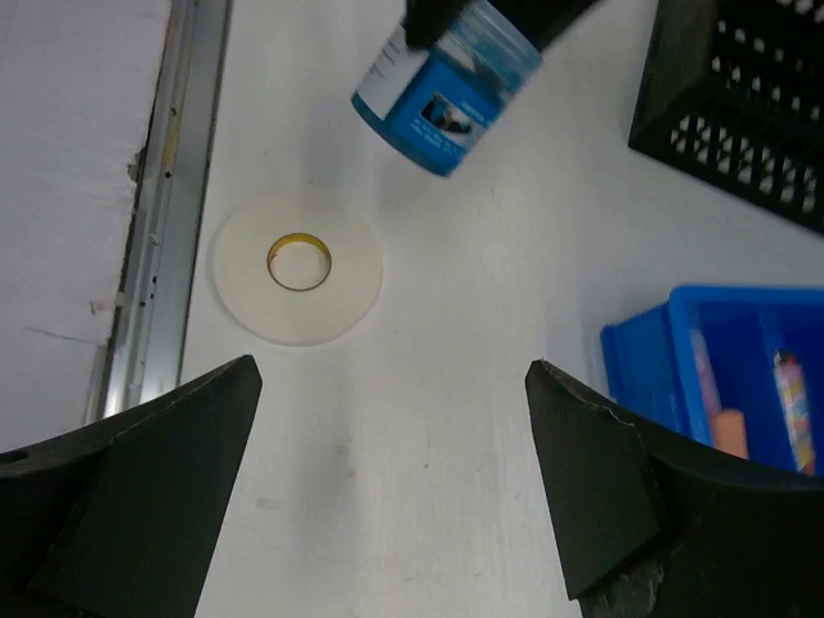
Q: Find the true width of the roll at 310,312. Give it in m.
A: 0.111
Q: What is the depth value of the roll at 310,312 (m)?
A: 0.330
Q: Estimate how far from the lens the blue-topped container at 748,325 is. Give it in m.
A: 0.347
